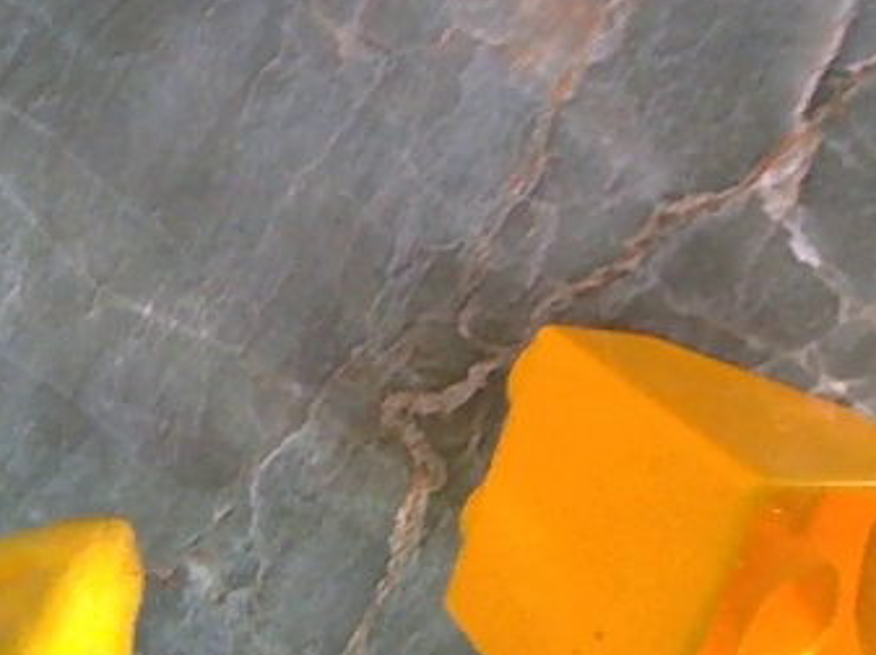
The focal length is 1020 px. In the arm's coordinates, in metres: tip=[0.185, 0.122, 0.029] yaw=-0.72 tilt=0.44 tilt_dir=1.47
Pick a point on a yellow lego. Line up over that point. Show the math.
Yellow lego: at (671, 518)
Where the gripper would land: (516, 546)
Error right in the image ≈ 0.015 m
Error up in the image ≈ 0.008 m
Image right, in the arm's axes = (cos(yaw), sin(yaw)) = (cos(-0.72), sin(-0.72)) = (0.752, -0.659)
Image up, in the arm's axes = (-sin(yaw), cos(yaw)) = (0.659, 0.752)
Move = error right × image right + error up × image up = 0.015 × (0.752, -0.659) + 0.008 × (0.659, 0.752) = (0.017, -0.004) m
Target = tip + move = (0.185, 0.122) + (0.017, -0.004) = (0.202, 0.118) m
Distance to move = √(0.017² + (-0.004)²) = 0.017 m
Already lined up (within 0.02 m)? 0.017 < 0.02, so yes
